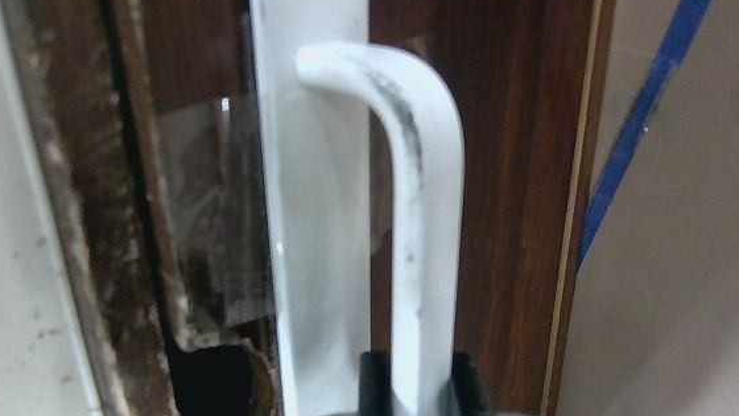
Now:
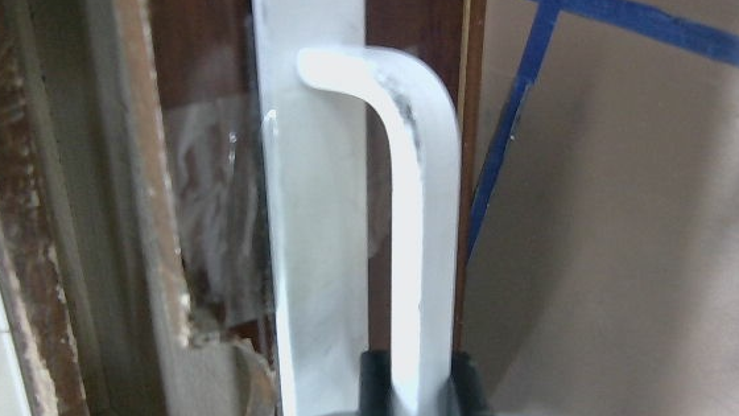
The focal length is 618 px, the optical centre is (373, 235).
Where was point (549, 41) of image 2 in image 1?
[704, 15]
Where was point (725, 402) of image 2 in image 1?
out of view
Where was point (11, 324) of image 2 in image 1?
[102, 401]
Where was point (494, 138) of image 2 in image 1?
[620, 129]
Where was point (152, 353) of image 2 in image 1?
hidden
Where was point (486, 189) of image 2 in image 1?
[606, 188]
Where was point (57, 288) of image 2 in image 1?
[159, 356]
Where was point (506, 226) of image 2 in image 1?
[629, 231]
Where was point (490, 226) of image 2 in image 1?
[609, 230]
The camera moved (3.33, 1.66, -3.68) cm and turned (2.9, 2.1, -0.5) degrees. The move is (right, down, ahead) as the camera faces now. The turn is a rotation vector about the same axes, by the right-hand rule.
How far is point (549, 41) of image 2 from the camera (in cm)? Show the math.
Same point in image 1: (704, 15)
Lens distortion: small
With the camera's turn undone = (704, 15) rotated by (-2.9, -2.1, 0.5) degrees = (672, 56)
Disparity in x = 672 - 549 = 123 px
Pixels from centre = 672 - 373 = 299 px
Depth = (focal length * move right - pixels from centre * move ahead) / disparity = (618 * 3.33 - 299 * (-3.68)) / 123 = (2057.94 - (-1100.32)) / 123 = 3158.26 / 123 = 25.7 cm
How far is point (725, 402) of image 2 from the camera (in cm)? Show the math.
Same point in image 1: out of view, so can't triangulate
Depth by eye ~ 25.0 cm
